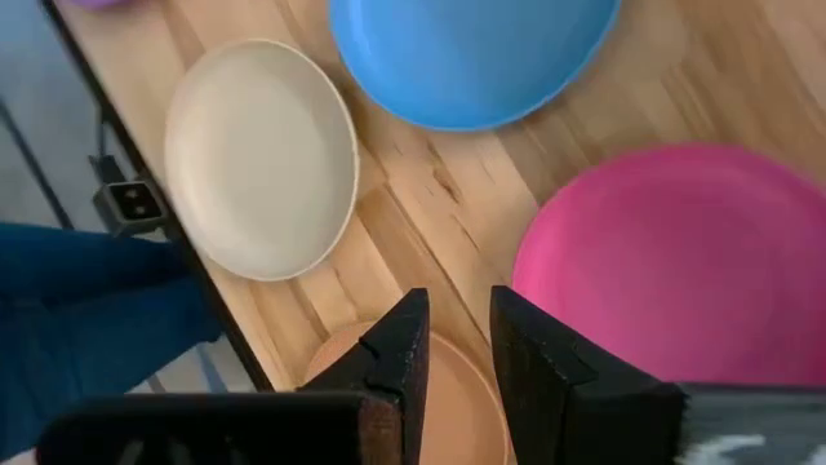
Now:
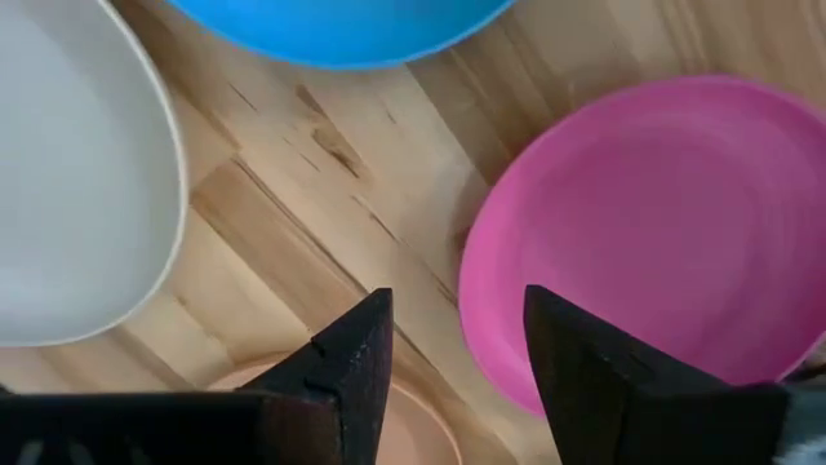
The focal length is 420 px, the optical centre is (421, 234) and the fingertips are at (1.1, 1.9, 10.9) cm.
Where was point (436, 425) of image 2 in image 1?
[490, 398]
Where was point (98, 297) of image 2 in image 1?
[291, 257]
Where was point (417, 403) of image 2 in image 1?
[475, 371]
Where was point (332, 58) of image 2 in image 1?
[443, 123]
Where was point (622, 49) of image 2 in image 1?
[646, 125]
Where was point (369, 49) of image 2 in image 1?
[465, 119]
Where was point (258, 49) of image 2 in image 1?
[400, 115]
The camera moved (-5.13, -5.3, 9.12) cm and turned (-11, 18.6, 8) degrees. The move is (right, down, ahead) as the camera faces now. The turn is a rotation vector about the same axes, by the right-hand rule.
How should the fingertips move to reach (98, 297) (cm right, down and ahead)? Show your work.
Same point in image 1: (291, 257)
Lens distortion: small
Corrected for the turn = (291, 257) rotated by (11, -18.6, -8) degrees = (117, 204)
Disparity in y = 204 - 297 = -93 px
Pixels from centre = 204 - 234 = -30 px
Depth = (focal length * move down - pixels from centre * move ahead) / disparity = (420 * (-5.3) - (-30) * 9.12) / (-93) = (-2226 - (-273.6)) / (-93) = -1952.4 / (-93) = 21.0 cm
Right of the camera ≈ -16.4 cm
Down from the camera ≈ 3.2 cm
Offset = (right, down, depth) - fingertips = (-16.4, 3.2, 21.0) - (1.1, 1.9, 10.9) = (-17.5, 1.3, 10.1) cm
Between the fingers? no
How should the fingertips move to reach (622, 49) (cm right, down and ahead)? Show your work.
Same point in image 1: (646, 125)
Lens distortion: small
Corrected for the turn = (646, 125) rotated by (11, -18.6, -8) degrees = (480, 29)
Disparity in x = 480 - 622 = -142 px
Pixels from centre = 480 - 421 = 59 px
Depth = (focal length * move right - pixels from centre * move ahead) / disparity = (420 * (-5.13) - 59 * 9.12) / (-142) = (-2154.6 - 538.08) / (-142) = -2692.68 / (-142) = 19.0 cm
Right of the camera ≈ 9.2 cm
Down from the camera ≈ -8.4 cm
Offset = (right, down, depth) - fingertips = (9.2, -8.4, 19.0) - (1.1, 1.9, 10.9) = (8.1, -10.3, 8.1) cm
Between the fingers? no
